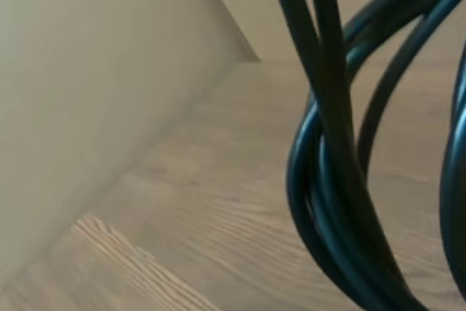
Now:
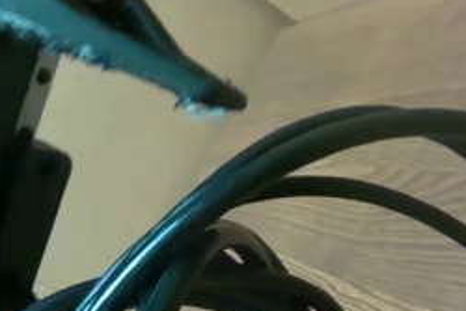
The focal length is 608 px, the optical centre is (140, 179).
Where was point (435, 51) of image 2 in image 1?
[401, 135]
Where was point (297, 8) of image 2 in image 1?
[267, 47]
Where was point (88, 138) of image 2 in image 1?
[20, 107]
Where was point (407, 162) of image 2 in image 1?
hidden
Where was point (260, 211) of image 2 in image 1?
[180, 237]
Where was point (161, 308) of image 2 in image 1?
on the gripper
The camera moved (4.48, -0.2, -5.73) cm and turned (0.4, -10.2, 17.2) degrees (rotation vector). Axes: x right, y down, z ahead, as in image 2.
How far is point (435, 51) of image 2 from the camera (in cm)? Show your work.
Same point in image 1: (401, 135)
Lens distortion: small
Corrected for the turn = (401, 135) rotated by (-0.4, 10.2, -17.2) degrees = (512, 36)
Parallax in x = 512 - 435 = 77 px
Pixels from centre = 512 - 140 = 372 px
Depth = (focal length · move right - pixels from centre · move ahead) / parallax = (608 · 4.48 - 372 · (-5.73)) / 77 = (2723.84 - (-2131.56)) / 77 = 4855.4 / 77 = 63.1 cm
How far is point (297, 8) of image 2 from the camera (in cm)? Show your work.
Same point in image 1: (267, 47)
Lens distortion: small
Corrected for the turn = (267, 47) rotated by (-0.4, 10.2, -17.2) degrees = (336, -5)
Parallax in x = 336 - 297 = 39 px
Pixels from centre = 336 - 140 = 196 px
Depth = (focal length · move right - pixels from centre · move ahead) / parallax = (608 · 4.48 - 196 · (-5.73)) / 39 = (2723.84 - (-1123.08)) / 39 = 3846.92 / 39 = 98.6 cm
